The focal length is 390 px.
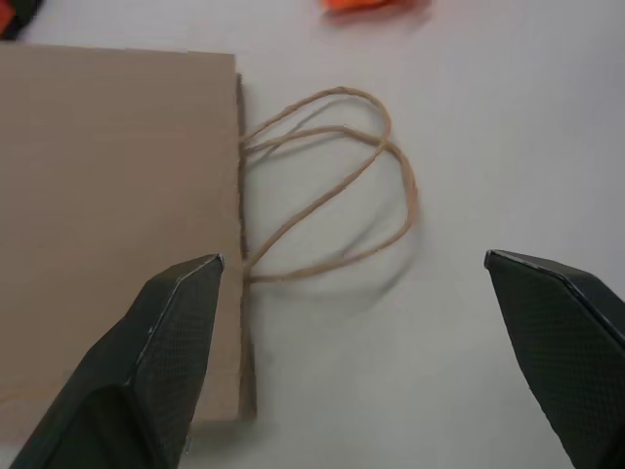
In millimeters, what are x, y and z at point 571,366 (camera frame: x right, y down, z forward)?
(48, 23, 67)

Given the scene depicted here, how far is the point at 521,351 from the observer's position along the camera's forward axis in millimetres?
82

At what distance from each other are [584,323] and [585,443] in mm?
20

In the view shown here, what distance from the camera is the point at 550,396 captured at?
0.073m

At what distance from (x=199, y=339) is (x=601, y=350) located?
7.3 cm

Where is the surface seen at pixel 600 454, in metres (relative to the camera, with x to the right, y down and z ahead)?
(0.048, 0.036, 0.061)

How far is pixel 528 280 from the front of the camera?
0.270ft

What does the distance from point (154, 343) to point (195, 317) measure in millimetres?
18

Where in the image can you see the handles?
(342, 186)

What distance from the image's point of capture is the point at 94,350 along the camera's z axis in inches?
2.40

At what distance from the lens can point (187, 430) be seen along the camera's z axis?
0.073 metres

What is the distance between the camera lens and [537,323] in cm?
7.8

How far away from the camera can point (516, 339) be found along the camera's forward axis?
0.086 meters

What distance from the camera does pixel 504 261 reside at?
0.089m
